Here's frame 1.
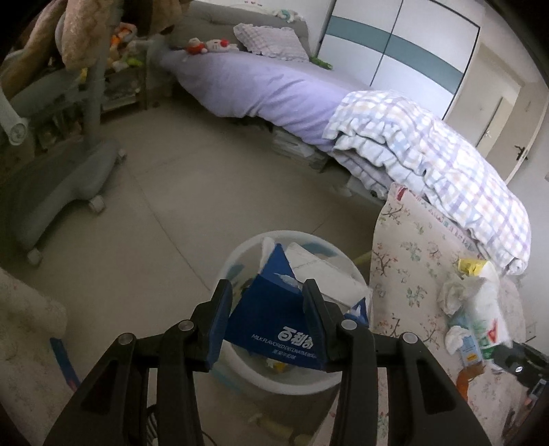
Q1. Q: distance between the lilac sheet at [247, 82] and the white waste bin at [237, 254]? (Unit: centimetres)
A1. 74.3 cm

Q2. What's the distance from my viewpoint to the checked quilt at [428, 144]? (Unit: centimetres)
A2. 37.1 cm

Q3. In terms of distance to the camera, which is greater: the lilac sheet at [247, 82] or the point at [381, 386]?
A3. the lilac sheet at [247, 82]

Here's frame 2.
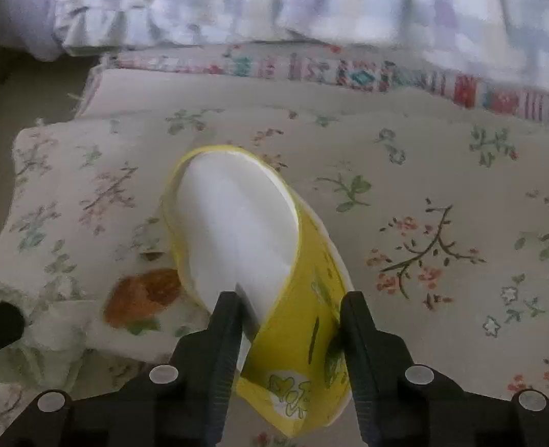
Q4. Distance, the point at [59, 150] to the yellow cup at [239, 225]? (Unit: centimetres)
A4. 25.2 cm

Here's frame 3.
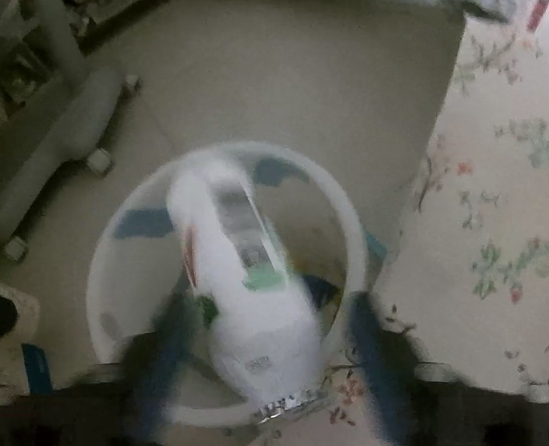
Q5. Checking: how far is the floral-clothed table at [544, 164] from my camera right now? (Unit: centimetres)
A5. 16.7 cm

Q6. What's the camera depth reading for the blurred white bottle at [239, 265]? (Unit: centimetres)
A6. 9.6 cm

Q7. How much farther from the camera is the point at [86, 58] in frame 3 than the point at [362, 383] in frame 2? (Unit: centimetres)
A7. 118.8 cm

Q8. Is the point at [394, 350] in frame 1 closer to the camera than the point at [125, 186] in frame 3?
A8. yep

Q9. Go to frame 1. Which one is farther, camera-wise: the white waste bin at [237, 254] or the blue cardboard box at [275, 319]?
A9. the white waste bin

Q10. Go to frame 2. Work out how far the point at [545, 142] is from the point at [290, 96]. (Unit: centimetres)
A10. 16.5 cm

